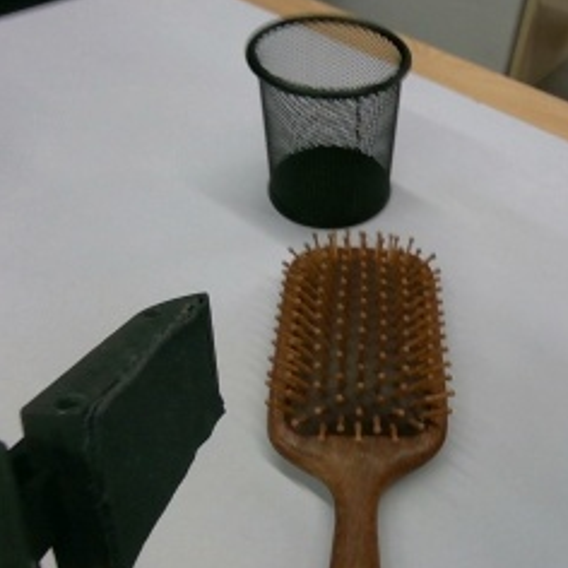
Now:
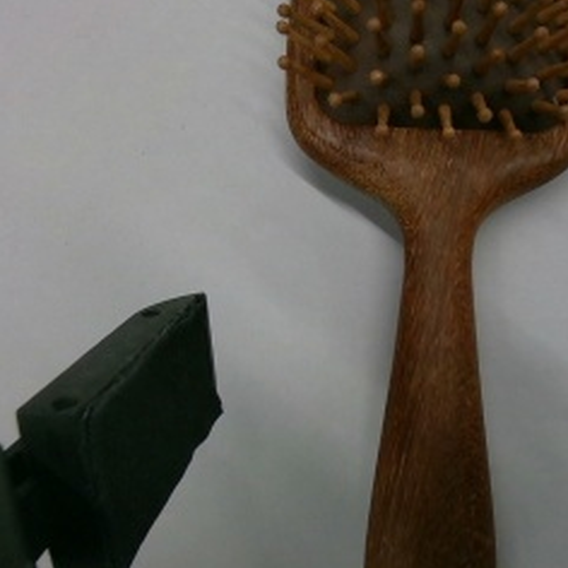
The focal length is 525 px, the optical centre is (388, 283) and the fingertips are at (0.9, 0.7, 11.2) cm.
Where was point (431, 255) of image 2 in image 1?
[350, 513]
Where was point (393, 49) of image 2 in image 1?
[328, 393]
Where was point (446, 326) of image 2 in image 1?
[359, 560]
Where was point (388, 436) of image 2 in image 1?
out of view
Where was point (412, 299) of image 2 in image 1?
[339, 543]
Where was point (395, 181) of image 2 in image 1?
[330, 467]
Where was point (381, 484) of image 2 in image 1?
out of view
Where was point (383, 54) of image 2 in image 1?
[323, 395]
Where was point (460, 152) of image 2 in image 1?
[368, 449]
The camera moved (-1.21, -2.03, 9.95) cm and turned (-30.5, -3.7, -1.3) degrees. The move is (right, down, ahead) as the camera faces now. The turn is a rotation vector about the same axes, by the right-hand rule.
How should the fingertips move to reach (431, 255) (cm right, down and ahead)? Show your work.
In image 1: (350, 513)
Lens distortion: small
With the camera's turn undone = (350, 513) rotated by (30.5, 3.7, 1.3) degrees = (385, 219)
Disparity in x = 385 - 431 = -46 px
Pixels from centre = 385 - 388 = -3 px
Depth = (focal length × move right - pixels from centre × move ahead) / disparity = (525 × (-1.21) - (-3) × 9.95) / (-46) = (-635.25 - (-29.85)) / (-46) = -605.4 / (-46) = 13.2 cm
Right of the camera = (x - centre x) × depth / focal length = (431 - 388) × 13.2 / 525 = 1.1 cm
Down from the camera = (y - centre y) × depth / focal length = (255 - 283) × 13.2 / 525 = -0.7 cm
Offset = (right, down, depth) - fingertips = (1.1, -0.7, 13.2) - (0.9, 0.7, 11.2) = (0.2, -1.4, 2.0) cm
Between the fingers? no
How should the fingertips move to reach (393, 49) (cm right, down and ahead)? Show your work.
In image 1: (328, 393)
Lens distortion: small
With the camera's turn undone = (328, 393) rotated by (30.5, 3.7, 1.3) degrees = (362, 105)
Disparity in y = 105 - 49 = 56 px
Pixels from centre = 105 - 283 = -178 px
Depth = (focal length × move down - pixels from centre × move ahead) / disparity = (525 × (-2.03) - (-178) × 9.95) / 56 = (-1065.75 - (-1771.1)) / 56 = 705.35 / 56 = 12.6 cm
Right of the camera = (x - centre x) × depth / focal length = (393 - 388) × 12.6 / 525 = 0.1 cm
Down from the camera = (y - centre y) × depth / focal length = (49 - 283) × 12.6 / 525 = -5.6 cm
Offset = (right, down, depth) - fingertips = (0.1, -5.6, 12.6) - (0.9, 0.7, 11.2) = (-0.8, -6.3, 1.4) cm
Between the fingers? no
